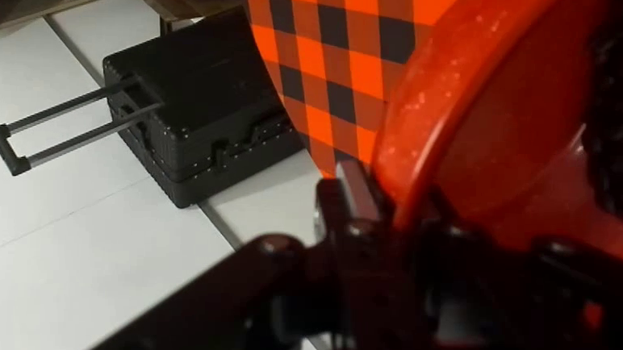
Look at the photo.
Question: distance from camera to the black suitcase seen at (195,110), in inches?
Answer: It's about 60 inches away.

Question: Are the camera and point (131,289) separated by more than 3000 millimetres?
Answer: No

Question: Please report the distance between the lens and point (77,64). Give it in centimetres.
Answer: The depth is 213 centimetres.

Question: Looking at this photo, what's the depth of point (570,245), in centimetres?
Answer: That's 13 centimetres.

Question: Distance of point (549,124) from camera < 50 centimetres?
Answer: Yes

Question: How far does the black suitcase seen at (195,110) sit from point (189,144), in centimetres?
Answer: Roughly 9 centimetres in a straight line.

